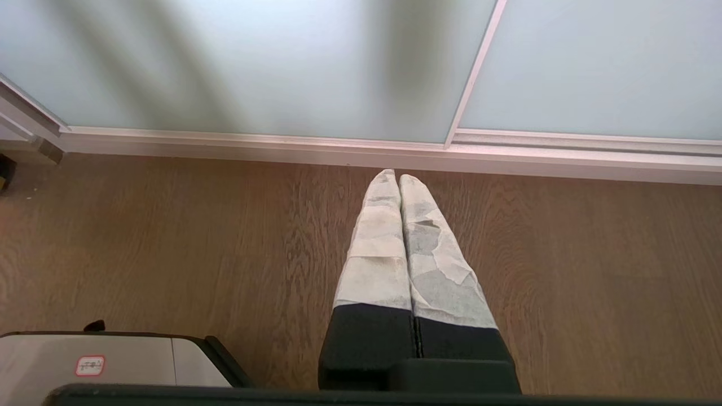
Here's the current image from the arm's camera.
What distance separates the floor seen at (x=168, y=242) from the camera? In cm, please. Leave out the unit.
74.6

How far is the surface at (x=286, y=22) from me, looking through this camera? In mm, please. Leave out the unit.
483

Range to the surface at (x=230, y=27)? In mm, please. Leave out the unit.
496

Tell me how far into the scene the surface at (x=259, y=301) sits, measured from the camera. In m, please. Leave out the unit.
0.702

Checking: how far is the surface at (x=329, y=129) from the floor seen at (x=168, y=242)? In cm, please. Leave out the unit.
40.4

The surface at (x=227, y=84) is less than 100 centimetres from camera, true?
yes

